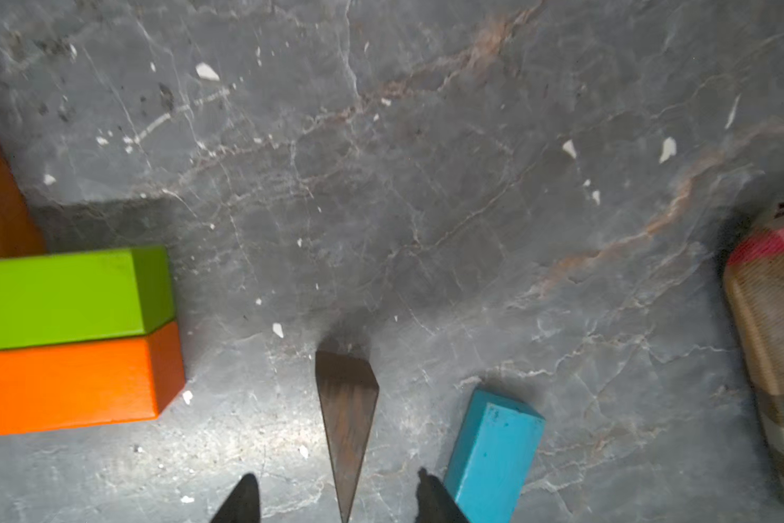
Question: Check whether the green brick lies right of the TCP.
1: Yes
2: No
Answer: 2

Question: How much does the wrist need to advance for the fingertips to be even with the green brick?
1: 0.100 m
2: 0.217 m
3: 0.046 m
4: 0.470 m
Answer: 3

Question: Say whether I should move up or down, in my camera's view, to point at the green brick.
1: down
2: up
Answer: 2

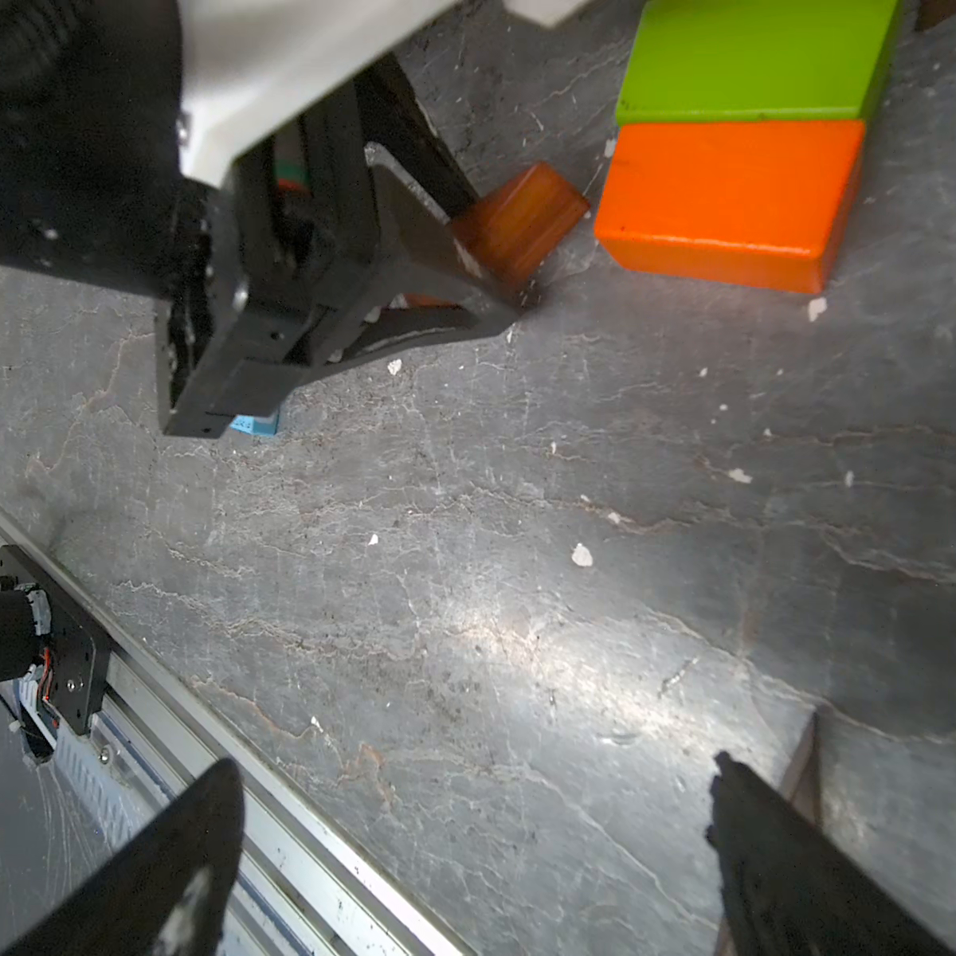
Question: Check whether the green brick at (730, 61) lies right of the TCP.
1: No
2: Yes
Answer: 2

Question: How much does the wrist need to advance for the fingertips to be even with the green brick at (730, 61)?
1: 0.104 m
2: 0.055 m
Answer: 1

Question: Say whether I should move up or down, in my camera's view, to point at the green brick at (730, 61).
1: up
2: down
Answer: 1

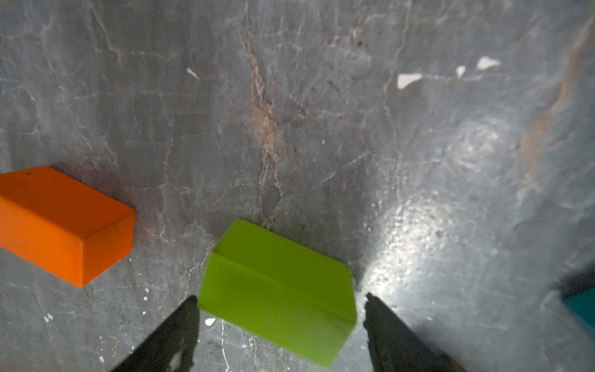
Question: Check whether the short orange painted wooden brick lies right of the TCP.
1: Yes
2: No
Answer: 2

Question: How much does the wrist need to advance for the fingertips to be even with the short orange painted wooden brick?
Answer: 0.015 m

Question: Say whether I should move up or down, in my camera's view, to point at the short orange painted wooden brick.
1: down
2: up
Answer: 2

